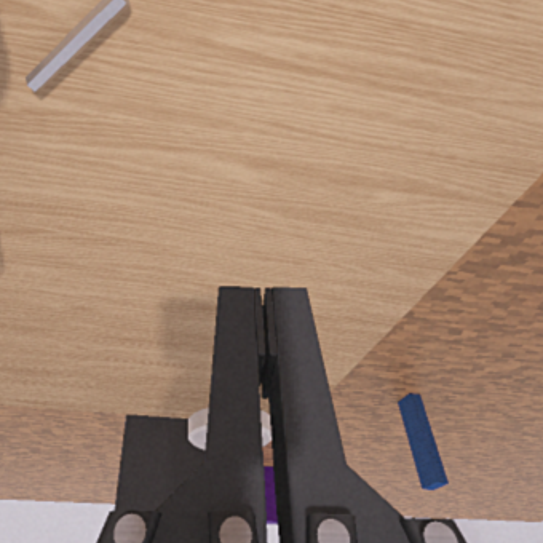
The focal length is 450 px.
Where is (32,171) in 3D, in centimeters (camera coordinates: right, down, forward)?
(-12.0, -5.0, 20.9)

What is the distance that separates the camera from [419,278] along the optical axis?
311mm

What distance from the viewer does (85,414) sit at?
2.31 m

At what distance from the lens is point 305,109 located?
7.85 inches

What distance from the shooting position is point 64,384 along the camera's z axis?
0.40m

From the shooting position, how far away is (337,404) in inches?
94.38

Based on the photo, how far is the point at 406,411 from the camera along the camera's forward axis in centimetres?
232.6

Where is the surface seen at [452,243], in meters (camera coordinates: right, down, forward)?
(0.106, -0.018, 0.285)

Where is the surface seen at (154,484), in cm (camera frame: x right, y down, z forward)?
(-32.2, 57.6, 121.8)

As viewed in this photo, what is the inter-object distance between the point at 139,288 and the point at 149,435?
1128mm

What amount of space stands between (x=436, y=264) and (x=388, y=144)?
0.356 feet

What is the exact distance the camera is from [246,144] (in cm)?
21.1

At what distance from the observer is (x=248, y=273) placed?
291 mm

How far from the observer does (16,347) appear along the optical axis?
34.3cm
